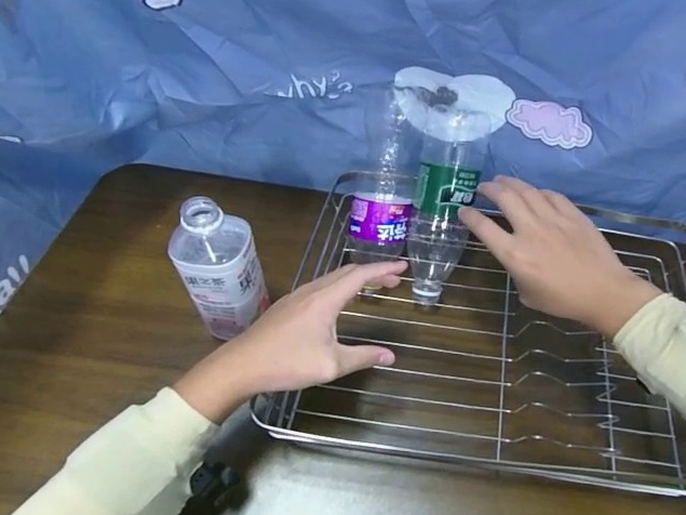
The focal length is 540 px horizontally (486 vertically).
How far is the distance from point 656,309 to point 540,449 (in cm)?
22.4

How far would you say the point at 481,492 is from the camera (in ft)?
1.600

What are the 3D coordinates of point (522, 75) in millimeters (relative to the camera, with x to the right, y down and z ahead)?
(160, -182, 466)

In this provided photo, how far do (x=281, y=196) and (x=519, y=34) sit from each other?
39.4 centimetres

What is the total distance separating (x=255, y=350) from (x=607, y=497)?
0.358 metres

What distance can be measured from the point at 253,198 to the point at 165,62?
225 mm

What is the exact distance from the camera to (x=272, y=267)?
62.1 cm

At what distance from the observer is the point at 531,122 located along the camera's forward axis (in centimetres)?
54.2

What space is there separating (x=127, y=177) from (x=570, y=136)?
1.788 ft

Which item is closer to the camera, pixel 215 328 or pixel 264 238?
pixel 215 328

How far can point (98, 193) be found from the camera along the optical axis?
726mm

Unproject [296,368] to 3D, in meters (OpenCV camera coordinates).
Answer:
(-0.032, 0.088, 0.399)

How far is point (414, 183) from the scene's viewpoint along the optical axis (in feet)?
1.806

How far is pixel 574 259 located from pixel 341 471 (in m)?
0.299

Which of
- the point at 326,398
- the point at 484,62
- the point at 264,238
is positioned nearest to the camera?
the point at 484,62

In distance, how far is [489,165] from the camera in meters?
0.586

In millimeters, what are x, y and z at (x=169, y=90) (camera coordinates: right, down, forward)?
(-165, -180, 563)

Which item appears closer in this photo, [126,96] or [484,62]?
[484,62]

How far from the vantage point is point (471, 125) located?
1.749 ft

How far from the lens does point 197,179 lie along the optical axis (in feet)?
2.474

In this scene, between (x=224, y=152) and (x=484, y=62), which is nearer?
(x=484, y=62)

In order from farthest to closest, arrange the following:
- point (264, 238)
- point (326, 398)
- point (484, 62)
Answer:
1. point (264, 238)
2. point (326, 398)
3. point (484, 62)

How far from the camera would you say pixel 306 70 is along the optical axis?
52.8cm
